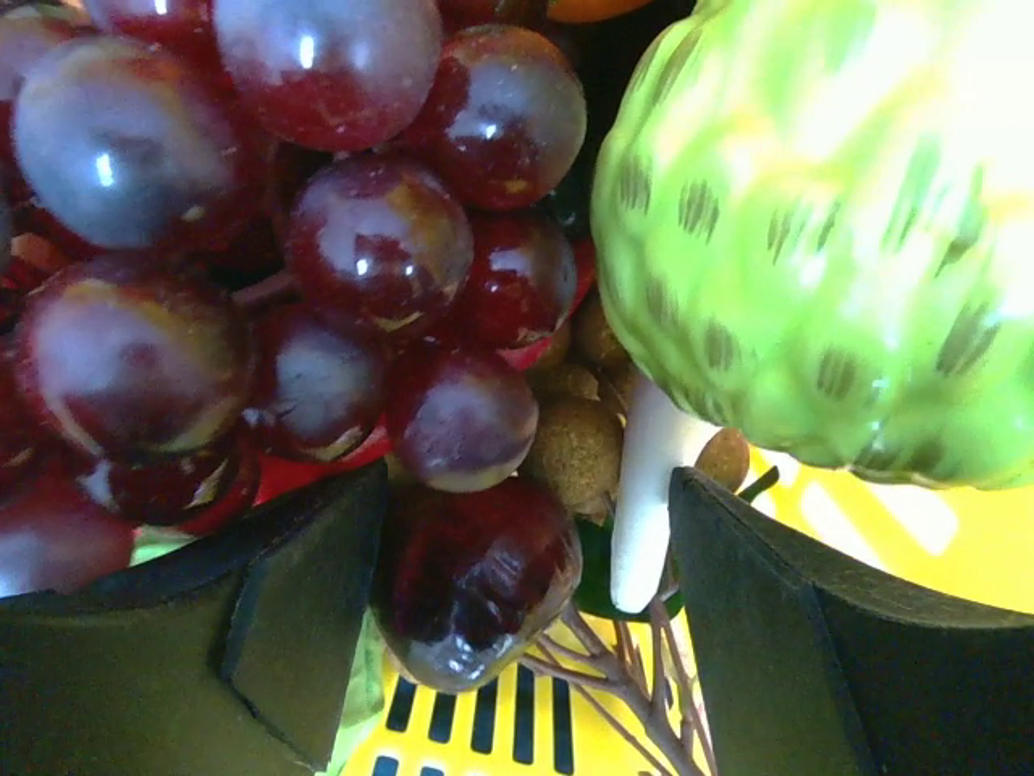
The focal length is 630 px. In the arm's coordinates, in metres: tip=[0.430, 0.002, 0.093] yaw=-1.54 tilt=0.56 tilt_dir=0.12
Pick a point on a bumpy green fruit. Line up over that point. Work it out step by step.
Bumpy green fruit: at (813, 194)
Going straight down, the gripper lands at: (523, 472)
Gap right in the picture ≈ 0.031 m
Gap up in the picture ≈ 0.064 m
Picture right, in the arm's axes = (cos(yaw), sin(yaw)) = (cos(-1.54), sin(-1.54)) = (0.031, -1.000)
Picture up, in the arm's axes = (-sin(yaw), cos(yaw)) = (1.000, 0.031)
Move = gap right × picture right + gap up × picture up = 0.031 × (0.031, -1.000) + 0.064 × (1.000, 0.031) = (0.065, -0.029) m
Target = tip + move = (0.430, 0.002) + (0.065, -0.029) = (0.495, -0.027) m
Length of the move = √(0.065² + (-0.029)²) = 0.071 m
Already lined up (within 0.02 m)? 0.071 ≥ 0.02, so no
